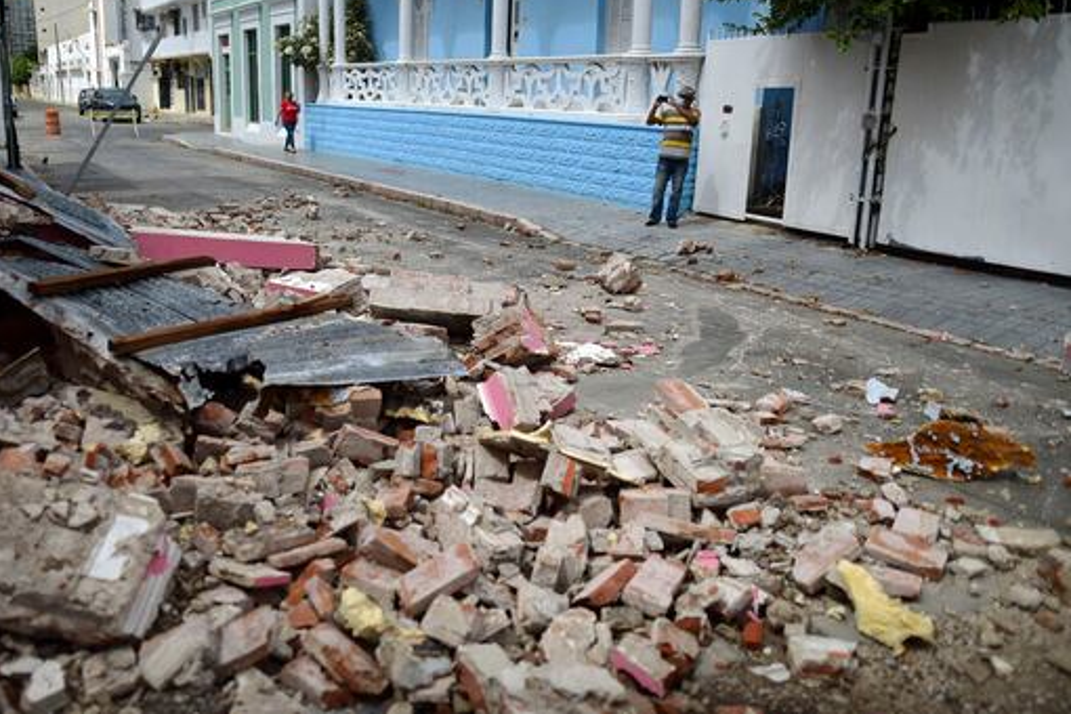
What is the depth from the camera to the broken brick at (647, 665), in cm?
274.4
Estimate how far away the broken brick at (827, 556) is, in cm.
331.4
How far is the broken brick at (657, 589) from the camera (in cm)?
307.8
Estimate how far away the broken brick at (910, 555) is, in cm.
332.2
